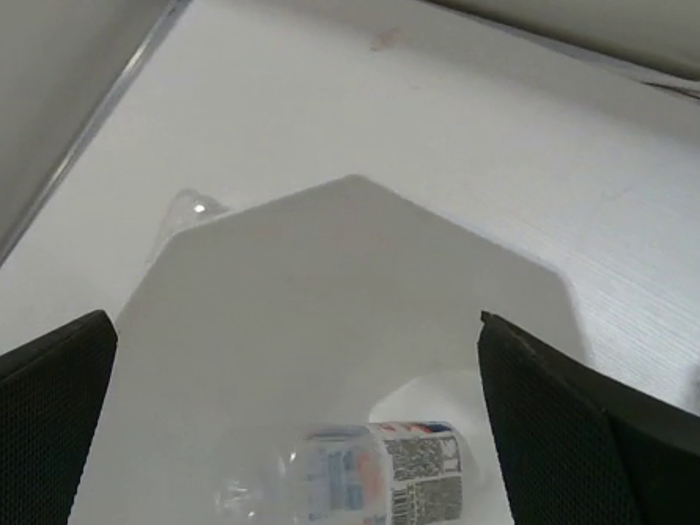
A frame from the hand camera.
depth check: the point at (x=16, y=330) beyond the point at (x=359, y=201)? Yes or no?
Yes
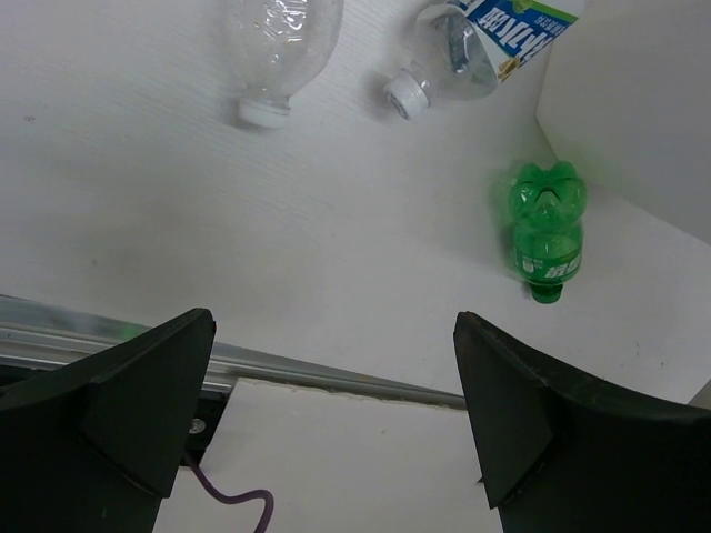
depth check: the point at (x=687, y=127) beyond the point at (x=124, y=289)? Yes or no?
No
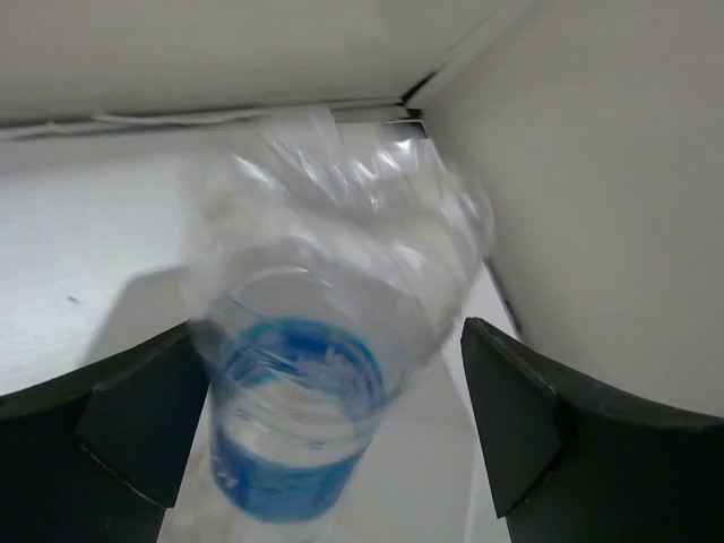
depth check: the point at (x=24, y=460) beyond the point at (x=647, y=333)? Yes or no?
No
